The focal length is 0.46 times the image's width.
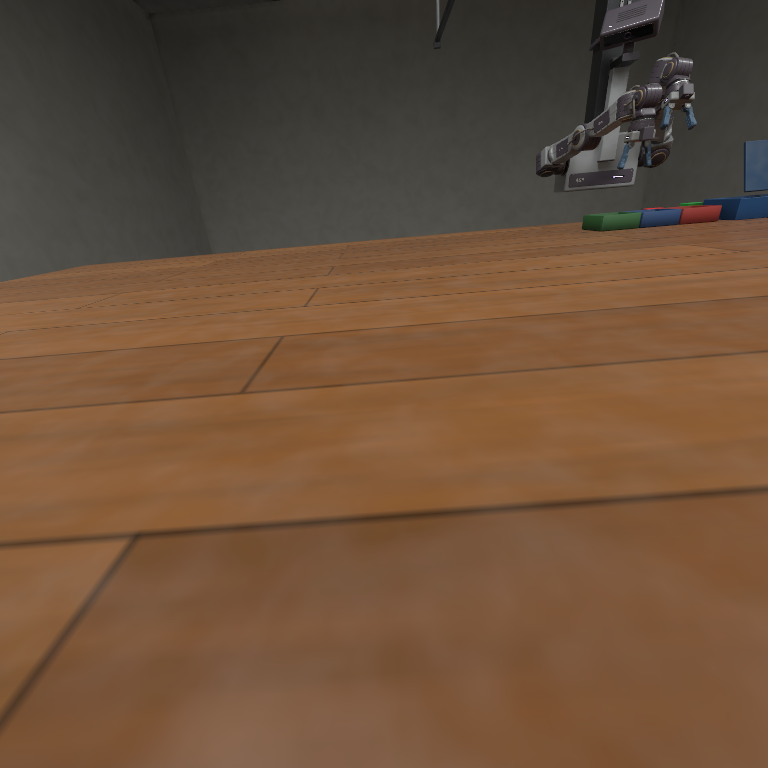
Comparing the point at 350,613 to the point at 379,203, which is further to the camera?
the point at 379,203

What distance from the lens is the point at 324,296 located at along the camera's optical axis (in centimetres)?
59.9

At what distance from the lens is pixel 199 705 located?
0.343ft

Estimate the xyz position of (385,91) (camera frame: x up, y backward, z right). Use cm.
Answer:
(709.1, -901.7, 3.6)

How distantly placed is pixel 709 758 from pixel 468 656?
0.056 metres

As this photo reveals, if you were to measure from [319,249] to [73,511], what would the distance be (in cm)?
131.9

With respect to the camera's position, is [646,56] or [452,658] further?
[646,56]

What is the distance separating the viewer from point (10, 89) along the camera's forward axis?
4.977m

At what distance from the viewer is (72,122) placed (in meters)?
5.969

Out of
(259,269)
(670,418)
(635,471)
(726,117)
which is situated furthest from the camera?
(726,117)

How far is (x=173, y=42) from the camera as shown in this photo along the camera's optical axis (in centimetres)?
856.0

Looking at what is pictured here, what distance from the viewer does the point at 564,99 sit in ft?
30.002

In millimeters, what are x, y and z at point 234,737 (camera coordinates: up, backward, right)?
(-93, -98, -39)

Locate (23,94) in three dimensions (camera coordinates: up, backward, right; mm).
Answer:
(4015, -5159, -5000)

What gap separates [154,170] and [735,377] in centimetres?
1050.9

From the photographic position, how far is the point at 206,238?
10.272 metres

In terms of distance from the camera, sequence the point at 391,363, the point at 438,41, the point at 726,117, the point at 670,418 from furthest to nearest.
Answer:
the point at 726,117 → the point at 438,41 → the point at 391,363 → the point at 670,418

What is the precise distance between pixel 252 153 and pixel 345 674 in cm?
1164.4

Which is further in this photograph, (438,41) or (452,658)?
(438,41)

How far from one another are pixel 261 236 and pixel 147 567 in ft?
37.822

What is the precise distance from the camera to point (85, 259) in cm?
601.0

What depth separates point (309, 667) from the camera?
111mm

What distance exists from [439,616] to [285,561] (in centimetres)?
6.2
